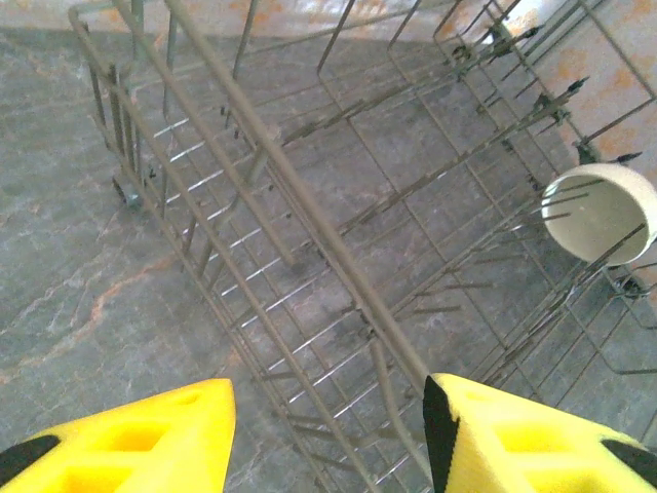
distance from camera to the spot at pixel column 228, row 425? In millimetres, please.
91
What's nearer the camera in this picture, the spot at pixel column 398, row 41 or the spot at pixel column 231, row 68?
spot at pixel column 231, row 68
Between the spot at pixel column 268, row 376 and the spot at pixel column 559, row 332, how far is it? In millimetres, please.
355
Compare the depth of the spot at pixel column 559, row 332 and the spot at pixel column 249, row 331; which is closer to the camera?
spot at pixel column 249, row 331
distance camera the spot at pixel column 641, row 330
In millimetres, please.
529
What's the range from the camera to the spot at pixel column 268, row 376? In millimetres, please.
339
